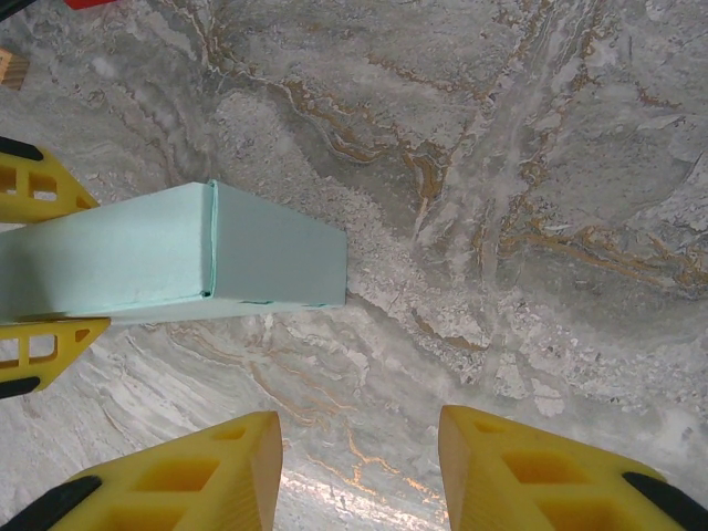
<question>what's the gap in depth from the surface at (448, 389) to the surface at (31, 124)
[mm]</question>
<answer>176</answer>
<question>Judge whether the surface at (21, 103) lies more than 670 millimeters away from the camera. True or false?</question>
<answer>false</answer>
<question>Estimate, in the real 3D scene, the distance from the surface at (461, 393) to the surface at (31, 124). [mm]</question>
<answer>427</answer>
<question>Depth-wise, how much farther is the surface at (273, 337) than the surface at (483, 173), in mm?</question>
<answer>41</answer>
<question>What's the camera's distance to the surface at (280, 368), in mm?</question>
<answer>247</answer>
